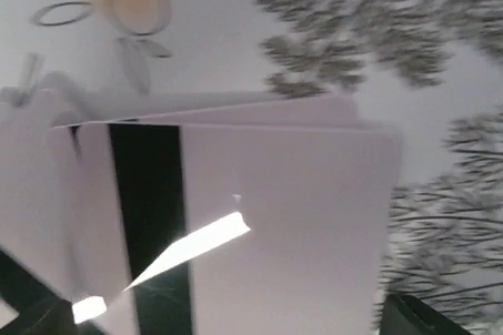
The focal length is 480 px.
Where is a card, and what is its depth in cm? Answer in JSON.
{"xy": [279, 287], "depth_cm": 9.8}
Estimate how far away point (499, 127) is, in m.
0.072
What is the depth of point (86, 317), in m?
0.116
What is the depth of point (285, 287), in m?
0.098
